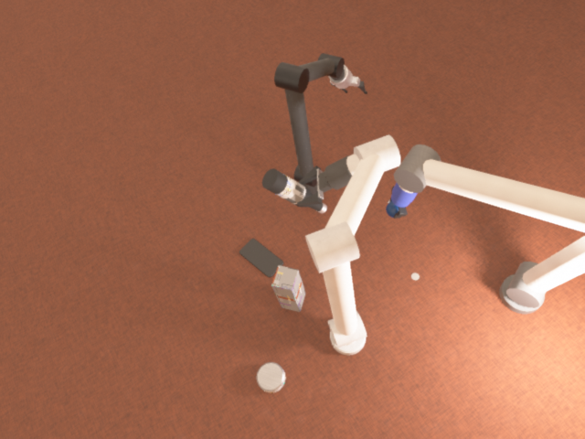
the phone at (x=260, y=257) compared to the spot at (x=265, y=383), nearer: The spot at (x=265, y=383)
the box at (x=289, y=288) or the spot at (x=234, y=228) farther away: The spot at (x=234, y=228)
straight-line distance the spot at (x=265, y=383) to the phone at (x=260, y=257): 0.43 m
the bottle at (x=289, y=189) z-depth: 1.21 m
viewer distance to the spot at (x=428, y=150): 1.21 m
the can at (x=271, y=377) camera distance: 1.32 m
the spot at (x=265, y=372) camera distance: 1.33 m
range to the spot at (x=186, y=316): 1.50 m
